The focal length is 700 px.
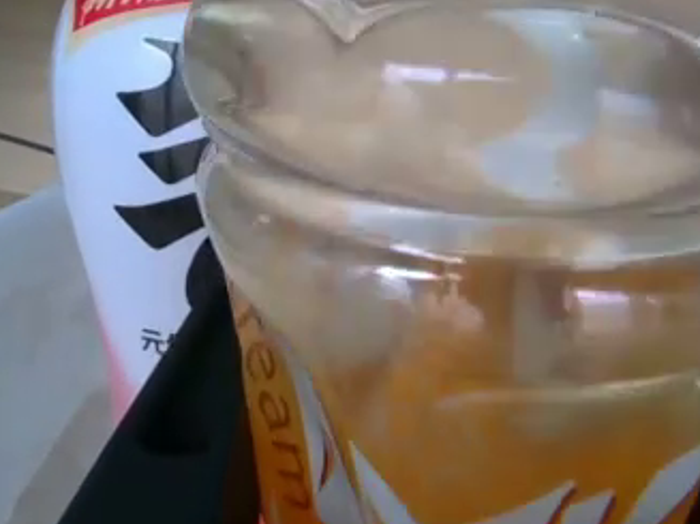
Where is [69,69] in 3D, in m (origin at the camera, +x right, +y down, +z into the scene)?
(-0.049, -0.034, 0.127)

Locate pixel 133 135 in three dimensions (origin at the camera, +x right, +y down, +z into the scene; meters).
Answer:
(-0.036, -0.021, 0.122)

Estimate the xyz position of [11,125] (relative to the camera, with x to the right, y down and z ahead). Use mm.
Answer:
(-225, -92, 489)

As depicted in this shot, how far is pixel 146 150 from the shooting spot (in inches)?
4.82

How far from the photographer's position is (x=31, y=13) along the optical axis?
45.0 cm

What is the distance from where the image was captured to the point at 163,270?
0.133m

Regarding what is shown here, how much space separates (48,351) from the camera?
0.573ft

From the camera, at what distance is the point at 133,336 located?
0.143 m

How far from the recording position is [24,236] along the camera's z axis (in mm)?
169

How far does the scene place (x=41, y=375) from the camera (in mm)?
176

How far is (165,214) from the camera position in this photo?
12.7cm

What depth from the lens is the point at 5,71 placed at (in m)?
0.474
